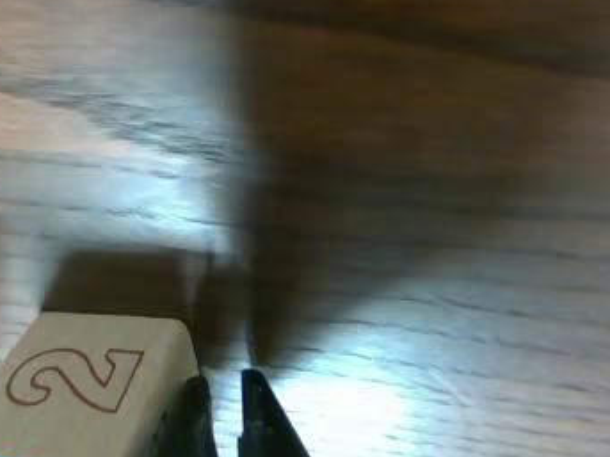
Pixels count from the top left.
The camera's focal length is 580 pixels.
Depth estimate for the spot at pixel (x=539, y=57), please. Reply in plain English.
Measured from the camera, the spot at pixel (x=539, y=57) is 6.8 centimetres away.
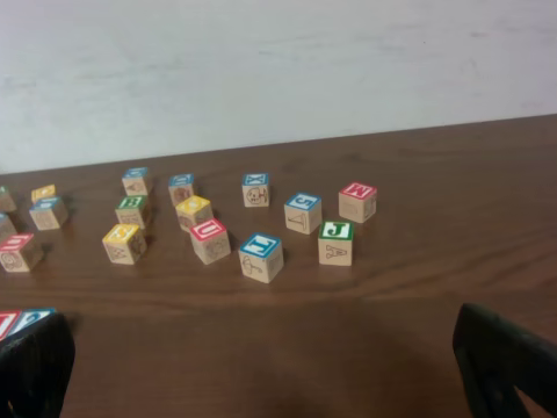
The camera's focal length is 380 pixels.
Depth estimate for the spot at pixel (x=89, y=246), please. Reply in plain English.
Measured from the camera, the spot at pixel (x=89, y=246) is 42.0 centimetres away.
